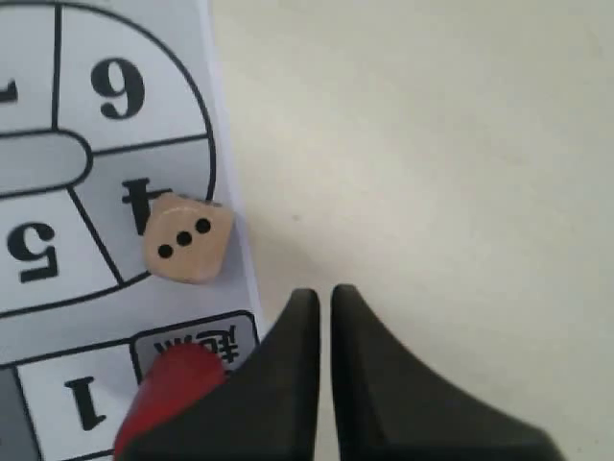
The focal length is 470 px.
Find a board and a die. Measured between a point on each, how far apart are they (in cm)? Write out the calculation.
Board: pixel (111, 106), depth: about 19.3 cm
Die: pixel (186, 235), depth: about 17.4 cm
Difference across the image: about 6.2 cm
Depth difference = 19.3 - 17.4 = 1.9 cm
Distance = sqrt(difference across the image^2 + depth difference^2) = sqrt(6.2^2 + 1.9^2) = 6.5 cm
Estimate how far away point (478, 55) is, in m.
0.212
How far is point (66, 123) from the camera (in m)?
0.191
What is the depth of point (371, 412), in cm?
6.2
